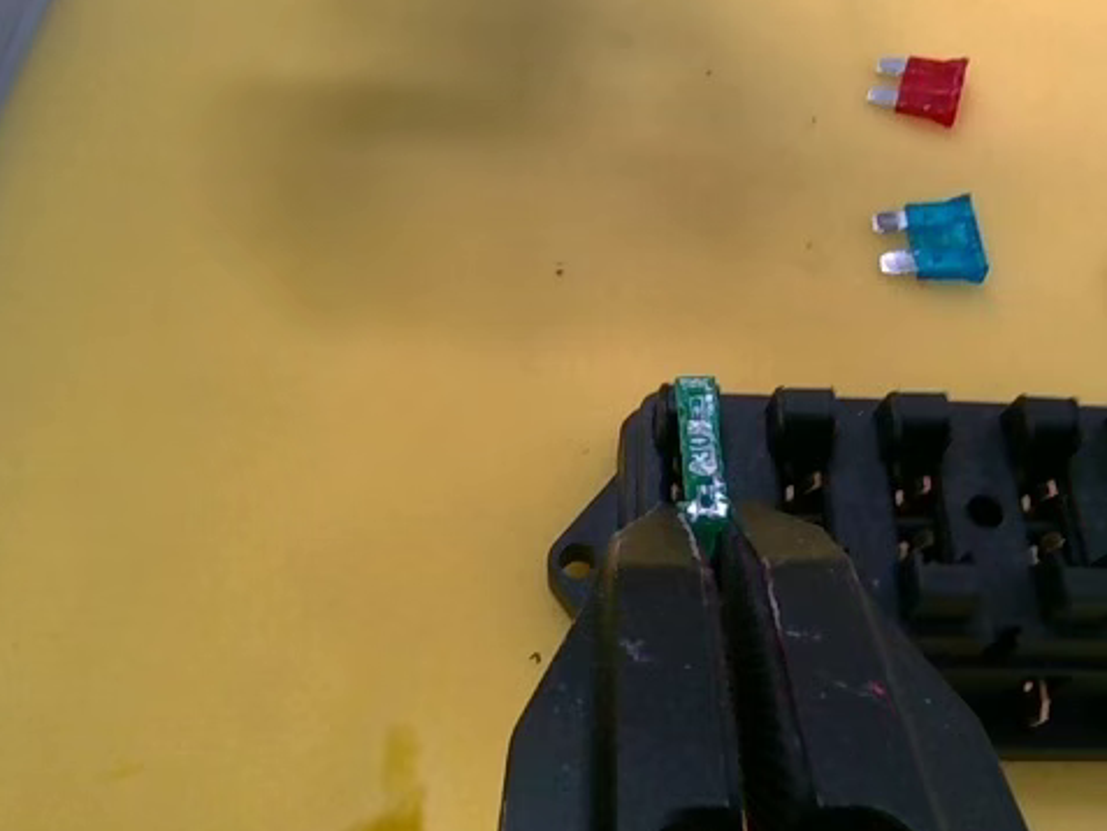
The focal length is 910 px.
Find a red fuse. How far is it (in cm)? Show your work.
Position in the image: (929, 91)
Endpoints: (878, 69), (958, 93)
Apparent span = √((958 - 878)² + (93 - 69)²) = 84 px
Actual span ≈ 1.9 cm
Depth = focal length · actual span / apparent span = 910 · 1.9 / 84 = 20.6 cm
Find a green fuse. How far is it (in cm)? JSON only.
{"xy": [697, 393], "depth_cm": 11.4}
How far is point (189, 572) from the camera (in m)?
0.14
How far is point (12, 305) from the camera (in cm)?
16.3
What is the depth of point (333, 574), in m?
0.14
